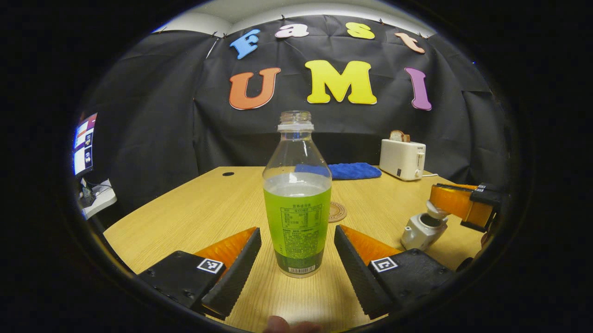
The distance from the camera to the wooden table @ (208,203) is 0.33 m.
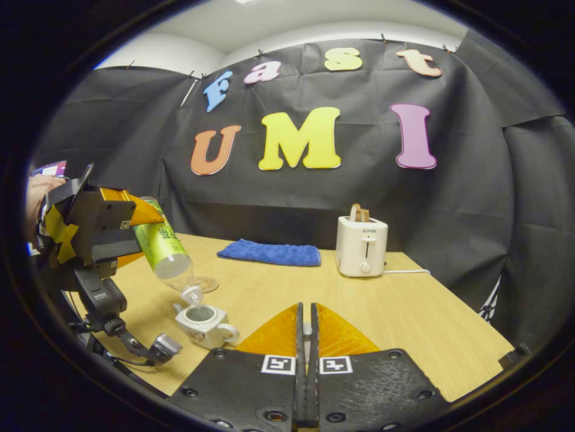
The distance from the camera to the white teapot @ (203,324) is 0.18 m.
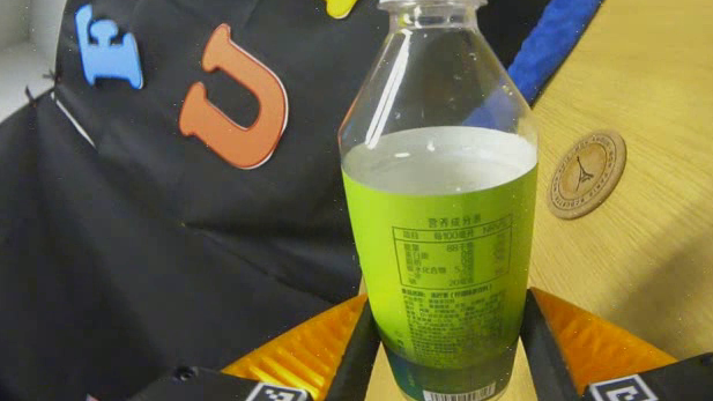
The distance from the camera to the round coaster @ (586,173) is 0.27 m.
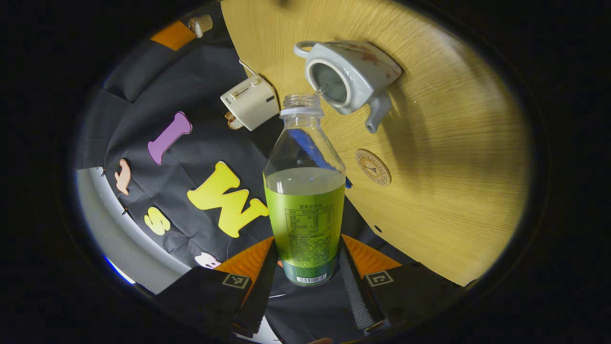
The distance from the camera to the spot at (182,230) is 0.61 m.
